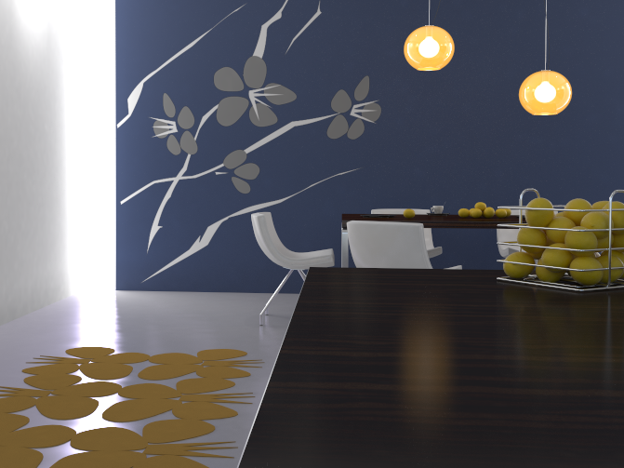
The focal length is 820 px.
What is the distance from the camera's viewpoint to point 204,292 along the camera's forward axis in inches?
302

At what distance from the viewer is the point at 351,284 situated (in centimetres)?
152

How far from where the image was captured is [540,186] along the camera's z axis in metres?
7.54

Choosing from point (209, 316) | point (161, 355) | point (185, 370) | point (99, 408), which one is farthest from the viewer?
point (209, 316)

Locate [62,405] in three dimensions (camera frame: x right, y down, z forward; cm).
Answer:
(-115, 79, 377)

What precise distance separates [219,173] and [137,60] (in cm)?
132

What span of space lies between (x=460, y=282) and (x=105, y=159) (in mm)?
6838

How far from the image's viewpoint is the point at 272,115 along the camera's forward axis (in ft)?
24.8

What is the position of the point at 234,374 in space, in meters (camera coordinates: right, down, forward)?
(-0.42, 0.75, 4.44)

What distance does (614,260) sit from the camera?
151 cm

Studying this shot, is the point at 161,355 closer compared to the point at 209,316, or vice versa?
the point at 161,355

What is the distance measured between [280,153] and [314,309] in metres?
6.44

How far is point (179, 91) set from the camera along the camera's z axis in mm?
7591

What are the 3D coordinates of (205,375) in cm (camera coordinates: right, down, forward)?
(-57, 75, 441)

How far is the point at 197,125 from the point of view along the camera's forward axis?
7605 millimetres

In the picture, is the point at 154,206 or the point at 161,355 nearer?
the point at 161,355

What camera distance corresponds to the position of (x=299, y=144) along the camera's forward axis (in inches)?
299

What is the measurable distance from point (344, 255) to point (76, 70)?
11.2ft

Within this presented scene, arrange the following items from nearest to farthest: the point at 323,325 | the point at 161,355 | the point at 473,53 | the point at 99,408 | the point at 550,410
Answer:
the point at 550,410, the point at 323,325, the point at 99,408, the point at 161,355, the point at 473,53

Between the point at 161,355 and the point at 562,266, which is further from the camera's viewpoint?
the point at 161,355

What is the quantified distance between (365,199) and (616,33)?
263cm

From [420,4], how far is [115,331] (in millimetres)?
4045

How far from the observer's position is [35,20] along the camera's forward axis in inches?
250
